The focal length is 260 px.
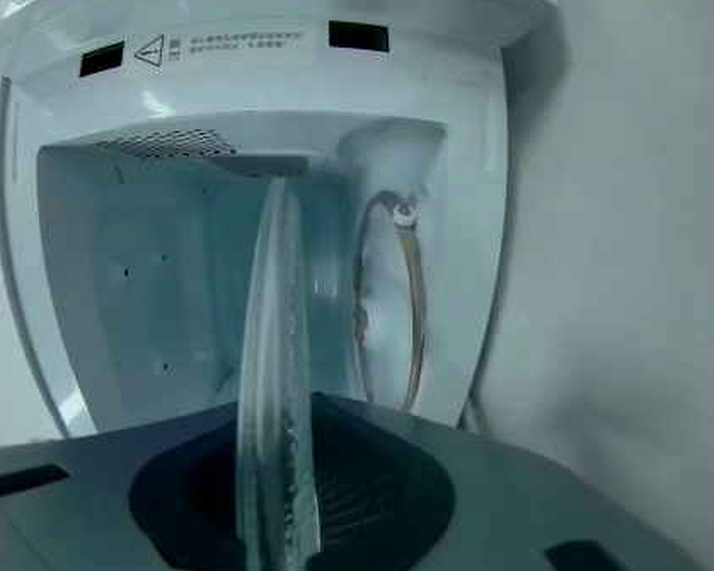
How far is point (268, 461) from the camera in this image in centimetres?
7.1

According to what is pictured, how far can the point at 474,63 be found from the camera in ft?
0.269

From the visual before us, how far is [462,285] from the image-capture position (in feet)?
0.364

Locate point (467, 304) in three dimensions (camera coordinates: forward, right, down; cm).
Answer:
(11.4, 5.0, 0.9)

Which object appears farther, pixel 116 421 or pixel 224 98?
pixel 116 421

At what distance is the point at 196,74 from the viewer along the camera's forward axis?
0.062 metres

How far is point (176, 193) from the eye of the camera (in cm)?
20.4

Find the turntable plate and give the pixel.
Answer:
(273, 340)

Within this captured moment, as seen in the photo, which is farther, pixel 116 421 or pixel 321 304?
pixel 321 304

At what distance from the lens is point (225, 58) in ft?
0.205

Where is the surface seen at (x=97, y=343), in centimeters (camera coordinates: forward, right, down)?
(10.5, -15.0, 3.9)

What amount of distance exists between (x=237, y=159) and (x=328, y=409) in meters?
0.160

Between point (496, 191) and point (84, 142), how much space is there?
0.179 metres

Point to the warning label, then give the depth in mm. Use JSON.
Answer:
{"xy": [225, 41], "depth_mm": 60}

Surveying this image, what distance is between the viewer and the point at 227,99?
6.8cm

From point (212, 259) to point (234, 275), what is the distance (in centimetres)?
3.7

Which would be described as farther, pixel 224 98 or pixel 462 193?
pixel 462 193

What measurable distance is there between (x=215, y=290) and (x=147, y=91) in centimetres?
29.4

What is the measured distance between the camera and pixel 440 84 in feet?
0.270
